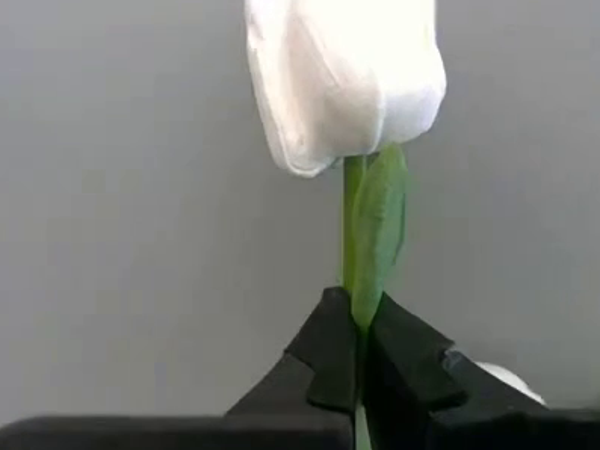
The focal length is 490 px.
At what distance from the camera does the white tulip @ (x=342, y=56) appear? 7.7 cm
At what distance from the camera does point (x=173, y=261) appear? 14.6 cm
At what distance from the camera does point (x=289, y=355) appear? 7.2 cm
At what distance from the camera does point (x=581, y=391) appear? 15.7 cm
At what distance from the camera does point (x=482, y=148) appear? 13.7 cm
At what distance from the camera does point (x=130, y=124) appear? 13.6 cm
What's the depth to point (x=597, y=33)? 12.7 cm
